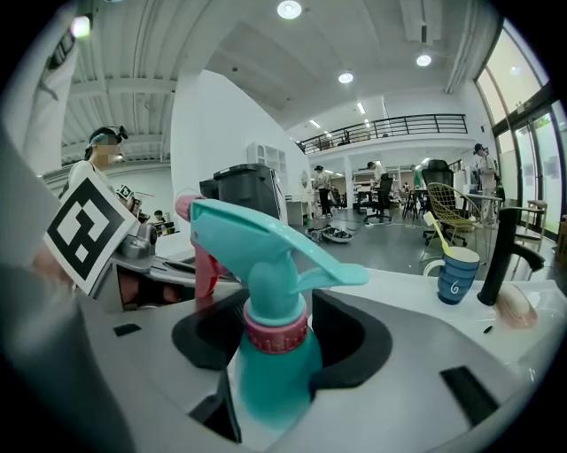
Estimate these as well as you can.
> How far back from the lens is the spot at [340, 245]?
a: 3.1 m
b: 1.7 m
b
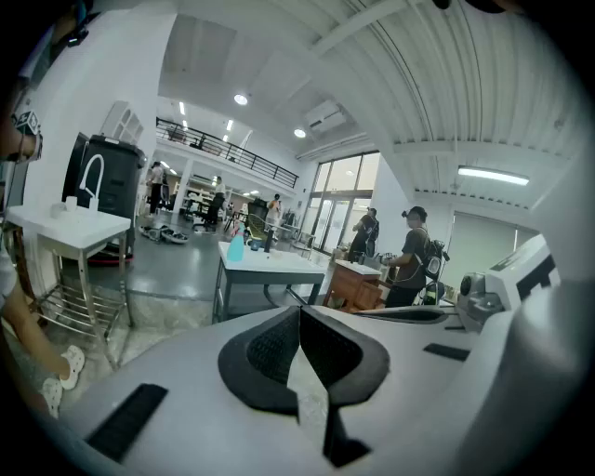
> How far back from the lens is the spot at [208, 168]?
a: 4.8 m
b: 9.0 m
a
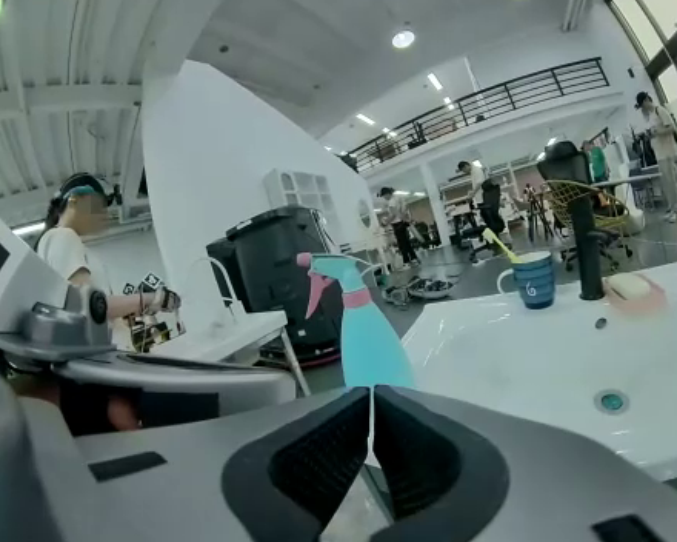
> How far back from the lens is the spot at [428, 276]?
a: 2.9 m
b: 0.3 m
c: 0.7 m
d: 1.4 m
a
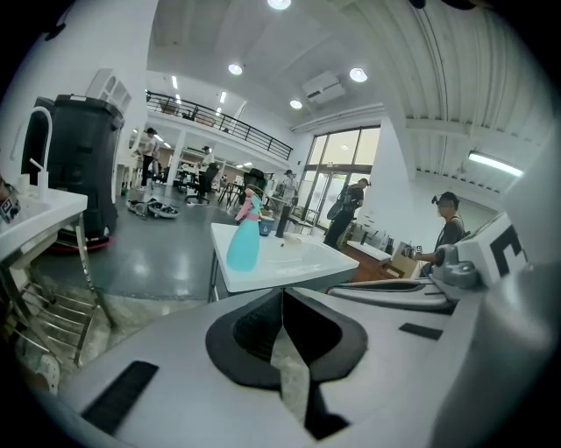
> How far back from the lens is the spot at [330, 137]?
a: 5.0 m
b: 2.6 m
a
